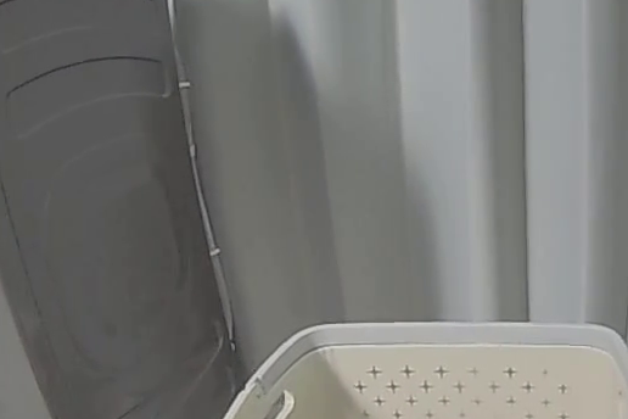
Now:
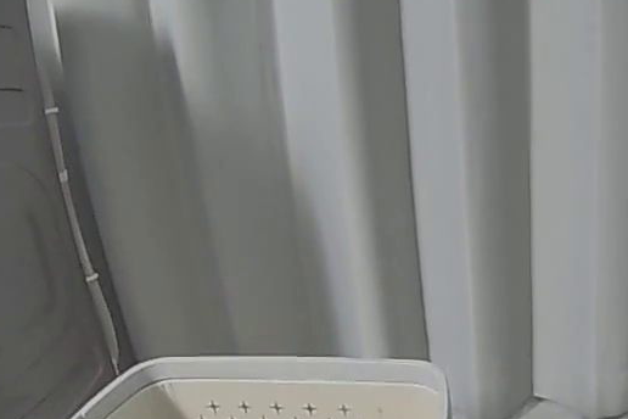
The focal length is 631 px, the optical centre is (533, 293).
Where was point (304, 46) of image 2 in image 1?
[431, 34]
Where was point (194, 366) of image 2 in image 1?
[354, 331]
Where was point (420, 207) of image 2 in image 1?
[533, 191]
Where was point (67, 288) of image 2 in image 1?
[194, 261]
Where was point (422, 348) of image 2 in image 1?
[525, 327]
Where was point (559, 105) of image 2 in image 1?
out of view
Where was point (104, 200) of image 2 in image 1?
[218, 178]
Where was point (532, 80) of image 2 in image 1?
out of view
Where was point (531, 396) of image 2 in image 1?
hidden
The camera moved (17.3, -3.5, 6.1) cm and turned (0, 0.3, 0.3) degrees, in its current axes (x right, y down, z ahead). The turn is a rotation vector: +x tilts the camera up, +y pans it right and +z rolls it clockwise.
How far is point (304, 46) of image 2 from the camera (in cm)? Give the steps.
In image 1: (431, 34)
Lens distortion: too large to triangulate
Depth ~ 86.1 cm
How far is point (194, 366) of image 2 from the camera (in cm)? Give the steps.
In image 1: (354, 331)
Lens distortion: too large to triangulate
Depth ~ 65.2 cm
